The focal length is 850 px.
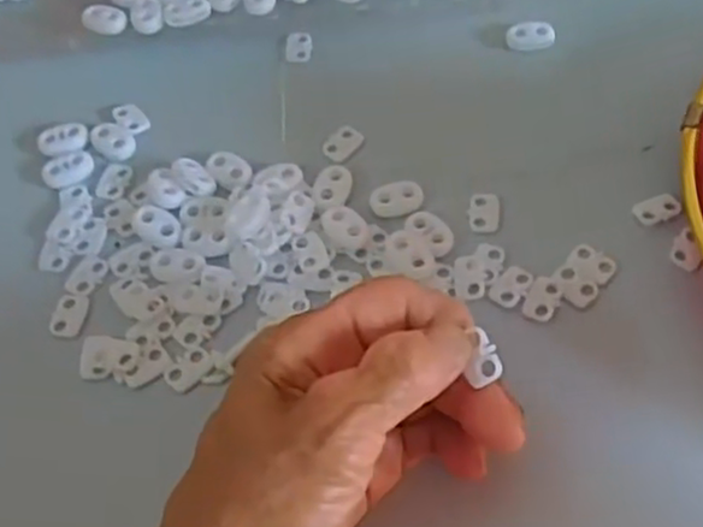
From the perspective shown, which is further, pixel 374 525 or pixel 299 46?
pixel 299 46

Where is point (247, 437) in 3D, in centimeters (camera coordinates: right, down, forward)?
(-2.9, 4.9, 23.9)

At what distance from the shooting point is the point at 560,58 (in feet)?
1.275

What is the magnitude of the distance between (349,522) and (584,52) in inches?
9.38

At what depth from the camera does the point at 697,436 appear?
0.293m

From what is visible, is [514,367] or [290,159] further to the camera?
[290,159]

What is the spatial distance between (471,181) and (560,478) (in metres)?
0.128

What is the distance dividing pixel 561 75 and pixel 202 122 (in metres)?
0.164

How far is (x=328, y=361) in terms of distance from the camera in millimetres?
260

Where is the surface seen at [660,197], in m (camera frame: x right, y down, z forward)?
(0.125, -0.027, 0.341)

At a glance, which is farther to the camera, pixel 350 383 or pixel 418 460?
pixel 418 460

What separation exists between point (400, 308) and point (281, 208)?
0.303 feet

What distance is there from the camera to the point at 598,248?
332 millimetres

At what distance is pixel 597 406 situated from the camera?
11.94 inches

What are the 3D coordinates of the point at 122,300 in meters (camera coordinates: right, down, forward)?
(-0.090, 0.014, 0.336)

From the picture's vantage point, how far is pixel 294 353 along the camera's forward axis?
10.11 inches

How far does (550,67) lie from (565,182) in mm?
65

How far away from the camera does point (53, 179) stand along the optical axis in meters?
0.366

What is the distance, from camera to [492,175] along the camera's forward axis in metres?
0.359

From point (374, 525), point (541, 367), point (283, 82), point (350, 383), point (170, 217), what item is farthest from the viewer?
point (283, 82)

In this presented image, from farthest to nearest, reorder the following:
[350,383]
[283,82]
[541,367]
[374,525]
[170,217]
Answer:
[283,82], [170,217], [541,367], [374,525], [350,383]

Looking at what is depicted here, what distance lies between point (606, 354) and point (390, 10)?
194 mm

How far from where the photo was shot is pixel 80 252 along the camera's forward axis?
351 mm
